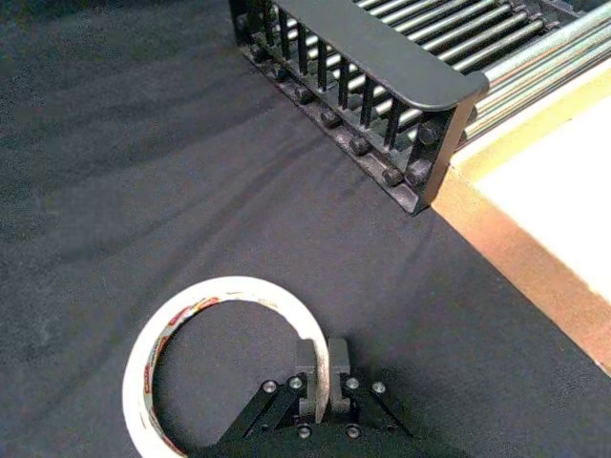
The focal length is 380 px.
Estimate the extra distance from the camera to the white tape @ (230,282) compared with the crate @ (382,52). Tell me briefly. Something like 3 cm.
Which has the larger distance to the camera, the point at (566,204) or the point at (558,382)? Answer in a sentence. I'd go with the point at (566,204).
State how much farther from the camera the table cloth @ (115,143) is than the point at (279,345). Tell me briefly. Close to 8 cm.
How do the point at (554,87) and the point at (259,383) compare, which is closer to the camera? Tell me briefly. The point at (259,383), it seems.
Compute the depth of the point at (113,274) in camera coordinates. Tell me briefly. 22 cm from the camera.
